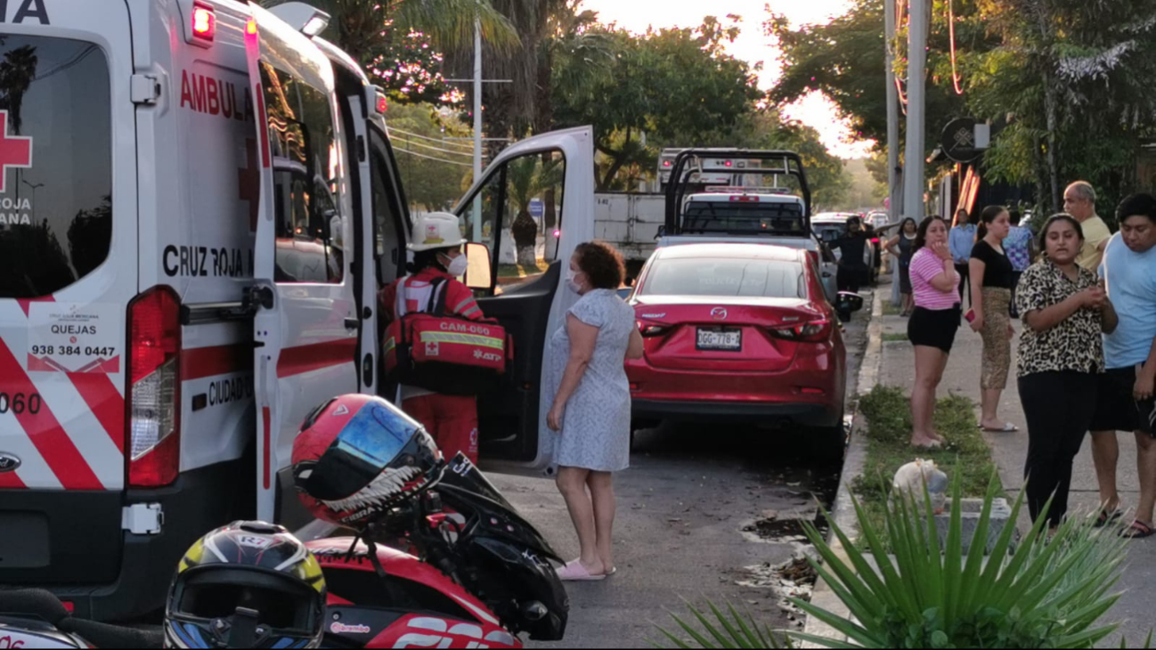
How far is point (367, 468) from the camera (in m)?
3.17
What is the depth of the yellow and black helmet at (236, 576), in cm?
280.1
